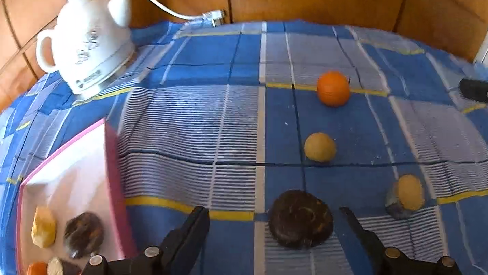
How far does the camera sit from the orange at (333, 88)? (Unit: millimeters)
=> 207 mm
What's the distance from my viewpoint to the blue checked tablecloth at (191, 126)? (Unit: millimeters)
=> 204 mm
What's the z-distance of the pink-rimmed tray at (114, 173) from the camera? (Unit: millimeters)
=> 147 mm
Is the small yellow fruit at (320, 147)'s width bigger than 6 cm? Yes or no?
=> no
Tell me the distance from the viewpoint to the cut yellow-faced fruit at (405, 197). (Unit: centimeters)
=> 14 cm
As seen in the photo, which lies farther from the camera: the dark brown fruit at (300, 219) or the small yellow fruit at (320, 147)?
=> the small yellow fruit
